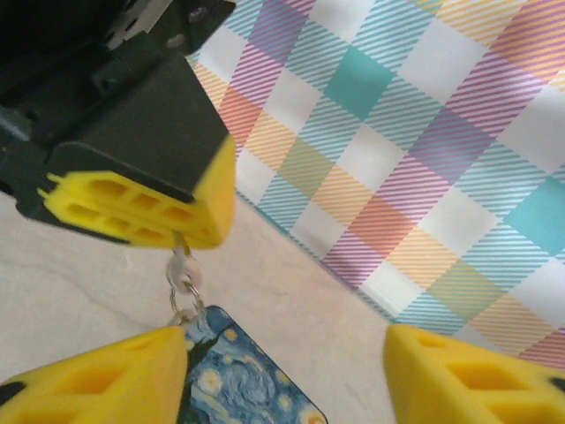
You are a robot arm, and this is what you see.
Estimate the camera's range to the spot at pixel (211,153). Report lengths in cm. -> Approximately 11.7 cm
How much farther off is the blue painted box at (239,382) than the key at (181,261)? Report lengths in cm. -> Approximately 20.9 cm
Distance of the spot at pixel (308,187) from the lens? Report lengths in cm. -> Approximately 66.5 cm
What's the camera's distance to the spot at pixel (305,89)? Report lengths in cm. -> Approximately 61.3 cm
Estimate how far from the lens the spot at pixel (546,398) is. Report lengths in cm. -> Approximately 5.8 cm
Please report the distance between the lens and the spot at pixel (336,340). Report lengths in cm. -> Approximately 53.7 cm
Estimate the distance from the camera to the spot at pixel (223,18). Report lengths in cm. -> Approximately 17.0 cm
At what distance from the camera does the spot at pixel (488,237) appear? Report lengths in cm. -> Approximately 54.6 cm
